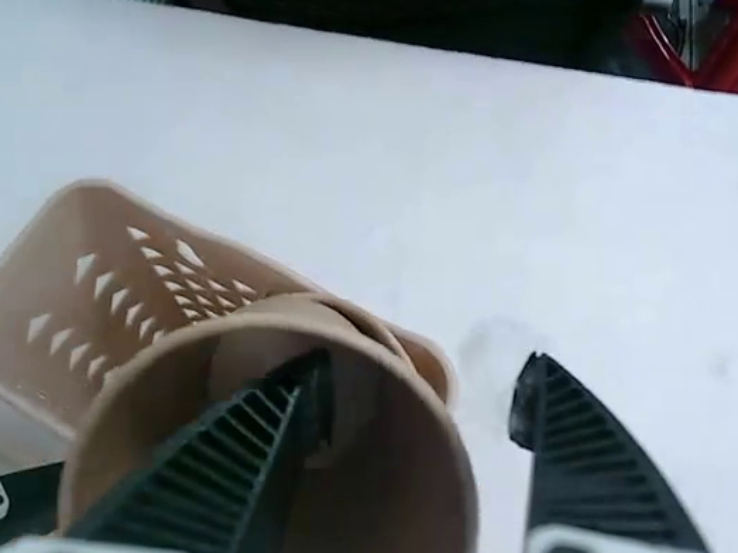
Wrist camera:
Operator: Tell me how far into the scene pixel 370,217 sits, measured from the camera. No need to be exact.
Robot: Approximately 39 centimeters.
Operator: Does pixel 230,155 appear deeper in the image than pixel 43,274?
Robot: Yes.
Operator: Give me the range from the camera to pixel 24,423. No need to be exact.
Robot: Approximately 34 centimeters.
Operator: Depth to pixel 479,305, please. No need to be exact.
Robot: Approximately 37 centimeters.
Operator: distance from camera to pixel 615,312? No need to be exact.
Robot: Approximately 36 centimeters.
